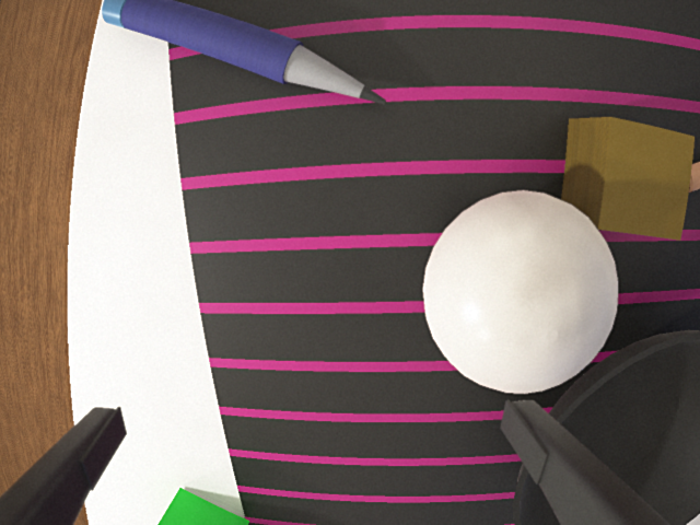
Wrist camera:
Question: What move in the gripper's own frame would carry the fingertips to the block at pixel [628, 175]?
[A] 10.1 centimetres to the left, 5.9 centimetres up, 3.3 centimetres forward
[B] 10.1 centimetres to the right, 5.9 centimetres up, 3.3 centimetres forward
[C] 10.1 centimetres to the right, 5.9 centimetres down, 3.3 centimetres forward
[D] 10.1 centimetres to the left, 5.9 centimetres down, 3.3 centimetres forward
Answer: B

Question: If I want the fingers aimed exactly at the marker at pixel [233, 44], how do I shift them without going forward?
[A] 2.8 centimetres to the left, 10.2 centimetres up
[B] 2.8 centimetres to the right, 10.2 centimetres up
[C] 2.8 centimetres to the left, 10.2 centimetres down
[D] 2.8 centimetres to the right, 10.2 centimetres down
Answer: A

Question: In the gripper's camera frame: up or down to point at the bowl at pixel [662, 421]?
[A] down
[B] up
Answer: A

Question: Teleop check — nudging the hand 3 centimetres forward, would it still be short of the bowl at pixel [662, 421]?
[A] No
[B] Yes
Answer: B

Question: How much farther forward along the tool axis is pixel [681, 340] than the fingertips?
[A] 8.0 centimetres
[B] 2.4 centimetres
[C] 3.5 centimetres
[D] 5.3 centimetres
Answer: B

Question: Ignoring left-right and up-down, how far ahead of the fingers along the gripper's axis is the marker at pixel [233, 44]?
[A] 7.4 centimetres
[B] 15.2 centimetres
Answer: A

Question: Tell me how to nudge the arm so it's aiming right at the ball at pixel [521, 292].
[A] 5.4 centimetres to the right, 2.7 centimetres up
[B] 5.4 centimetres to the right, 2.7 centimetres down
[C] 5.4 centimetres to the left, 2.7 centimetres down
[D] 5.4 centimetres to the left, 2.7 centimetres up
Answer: A

